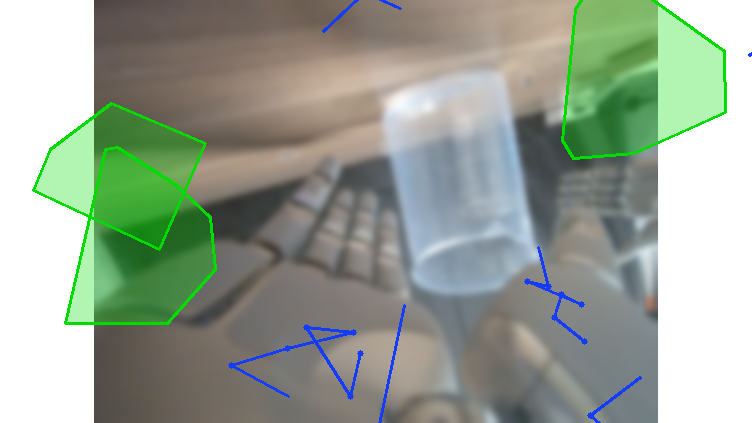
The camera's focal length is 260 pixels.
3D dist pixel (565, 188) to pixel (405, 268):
458 mm.
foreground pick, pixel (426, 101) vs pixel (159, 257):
Pixel (426, 101).
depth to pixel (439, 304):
830 mm.
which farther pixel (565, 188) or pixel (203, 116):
Pixel (565, 188).
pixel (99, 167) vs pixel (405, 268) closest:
Pixel (99, 167).
